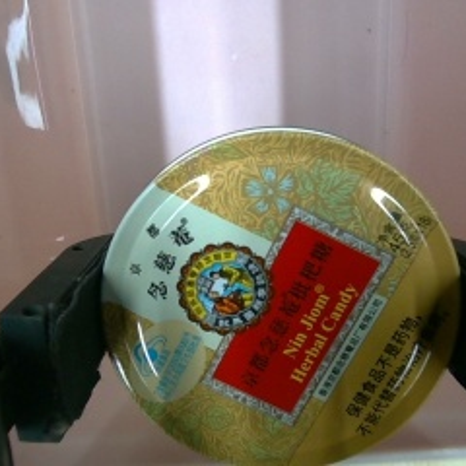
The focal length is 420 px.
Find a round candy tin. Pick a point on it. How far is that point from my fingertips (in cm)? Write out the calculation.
Where the fingertips would meet: pixel (265, 257), depth ≈ 11.2 cm
Round candy tin: pixel (280, 288), depth ≈ 7.1 cm
Forward = object depth - fingertip depth = 7.1 - 11.2 = -4.1 cm
Right of the fingertips ≈ -0.1 cm
Down from the fingertips ≈ 0.3 cm
Straight-line distance = √(forward² + right² + down²) = √((-4.1)² + (-0.1)² + 0.3²) = 4.1 cm
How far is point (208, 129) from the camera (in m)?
0.201
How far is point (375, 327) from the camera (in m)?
0.073
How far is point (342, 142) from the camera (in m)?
0.068
